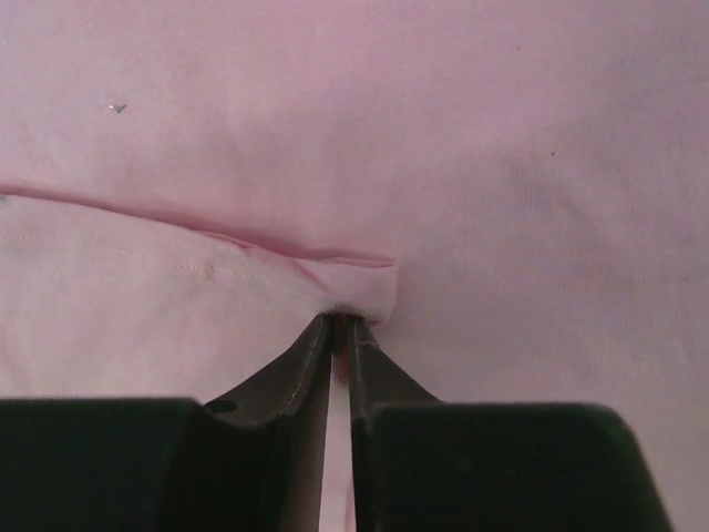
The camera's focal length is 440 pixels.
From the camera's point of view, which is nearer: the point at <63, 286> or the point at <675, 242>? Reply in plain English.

That would be the point at <675, 242>.

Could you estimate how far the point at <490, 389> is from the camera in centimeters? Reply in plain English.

That's 15.1 cm.

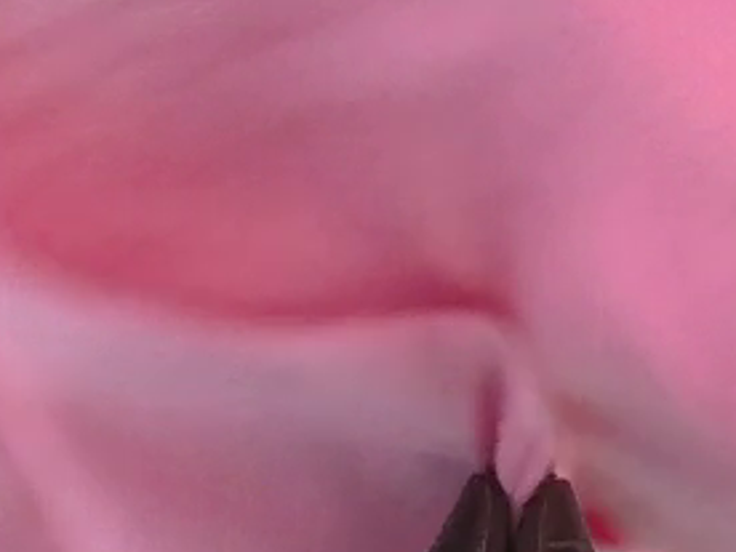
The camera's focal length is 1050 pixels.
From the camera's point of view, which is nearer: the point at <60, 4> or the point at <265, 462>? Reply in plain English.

That would be the point at <60, 4>.

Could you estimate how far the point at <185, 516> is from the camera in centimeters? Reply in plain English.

That's 13.4 cm.

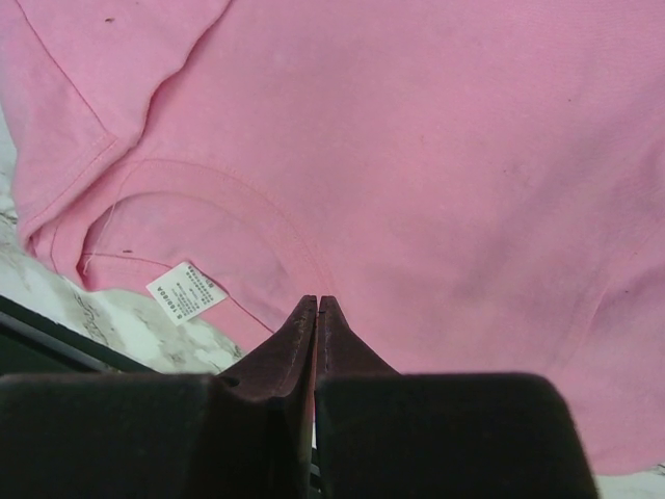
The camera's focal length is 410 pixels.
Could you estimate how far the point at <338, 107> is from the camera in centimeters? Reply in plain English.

That's 18.6 cm.

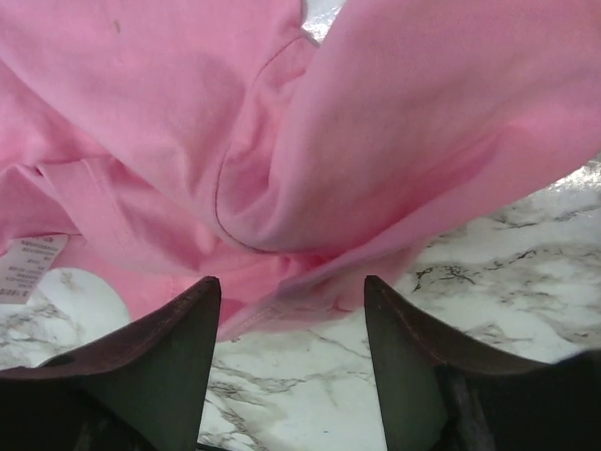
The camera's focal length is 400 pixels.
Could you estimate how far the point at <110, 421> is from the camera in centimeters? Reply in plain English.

That's 6.4 cm.

